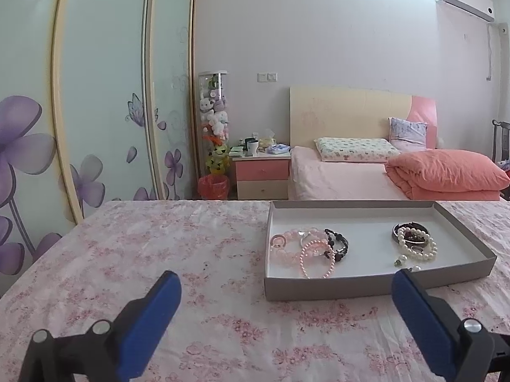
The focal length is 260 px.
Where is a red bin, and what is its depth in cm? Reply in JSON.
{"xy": [213, 186], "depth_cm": 195.3}
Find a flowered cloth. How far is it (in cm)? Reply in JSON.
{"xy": [247, 347], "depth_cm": 21.5}
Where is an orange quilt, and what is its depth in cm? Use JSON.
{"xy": [446, 174], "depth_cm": 115.3}
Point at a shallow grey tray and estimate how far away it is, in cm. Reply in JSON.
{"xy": [330, 290], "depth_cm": 26.6}
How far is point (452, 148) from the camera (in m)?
2.413
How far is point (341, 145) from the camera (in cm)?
198.9
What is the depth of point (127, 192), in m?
1.180
